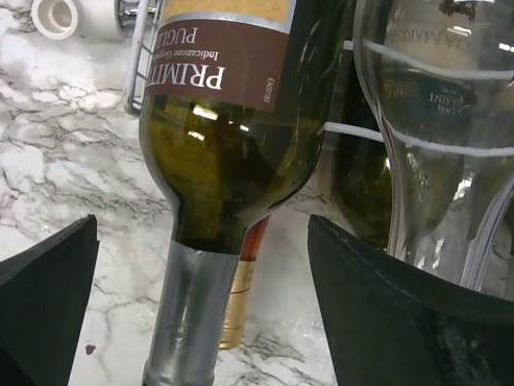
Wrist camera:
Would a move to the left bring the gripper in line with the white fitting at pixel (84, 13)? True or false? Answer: true
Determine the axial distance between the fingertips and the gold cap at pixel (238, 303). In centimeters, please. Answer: 2.6 centimeters
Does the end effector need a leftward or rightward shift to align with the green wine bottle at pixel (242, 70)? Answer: right
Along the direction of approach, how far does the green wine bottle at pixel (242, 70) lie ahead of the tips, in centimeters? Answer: 2.8 centimeters
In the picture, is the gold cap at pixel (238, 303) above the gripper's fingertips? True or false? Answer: false
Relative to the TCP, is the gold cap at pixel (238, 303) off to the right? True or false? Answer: true
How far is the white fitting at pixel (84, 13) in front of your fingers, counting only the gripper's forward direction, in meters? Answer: 0.192 meters
